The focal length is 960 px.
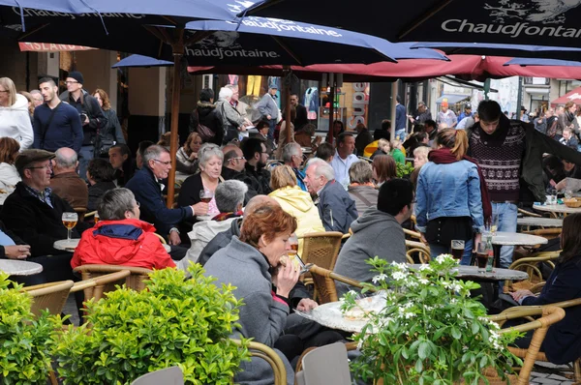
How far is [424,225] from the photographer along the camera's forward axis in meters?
8.64

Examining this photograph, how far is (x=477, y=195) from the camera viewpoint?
8.38 meters

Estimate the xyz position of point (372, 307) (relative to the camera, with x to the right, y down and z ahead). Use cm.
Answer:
(44, 61, 513)

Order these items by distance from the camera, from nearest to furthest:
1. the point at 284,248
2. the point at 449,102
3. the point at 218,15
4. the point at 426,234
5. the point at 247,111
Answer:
the point at 284,248
the point at 218,15
the point at 426,234
the point at 247,111
the point at 449,102

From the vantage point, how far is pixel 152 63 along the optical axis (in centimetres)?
1320

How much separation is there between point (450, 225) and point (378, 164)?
5.54 feet

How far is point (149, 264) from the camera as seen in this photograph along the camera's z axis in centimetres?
618

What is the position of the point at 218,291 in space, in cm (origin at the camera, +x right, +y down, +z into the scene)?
(-28, 38, 373)

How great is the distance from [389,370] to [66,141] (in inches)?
366

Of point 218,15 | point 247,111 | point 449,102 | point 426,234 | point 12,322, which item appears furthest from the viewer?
point 449,102

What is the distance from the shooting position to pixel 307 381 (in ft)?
11.0

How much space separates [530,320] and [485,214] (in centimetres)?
255

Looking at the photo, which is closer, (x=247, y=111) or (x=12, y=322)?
(x=12, y=322)

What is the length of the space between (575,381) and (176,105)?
4.47m

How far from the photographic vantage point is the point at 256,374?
4328 mm

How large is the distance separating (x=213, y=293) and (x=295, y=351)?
1.67 metres

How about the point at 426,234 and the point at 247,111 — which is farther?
the point at 247,111

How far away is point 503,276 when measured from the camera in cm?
639

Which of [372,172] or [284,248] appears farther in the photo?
[372,172]

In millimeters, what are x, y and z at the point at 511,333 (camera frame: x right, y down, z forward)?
(916, 583, 3986)

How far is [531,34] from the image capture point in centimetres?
612

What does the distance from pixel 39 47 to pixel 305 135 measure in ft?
18.1

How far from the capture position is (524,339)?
18.2ft
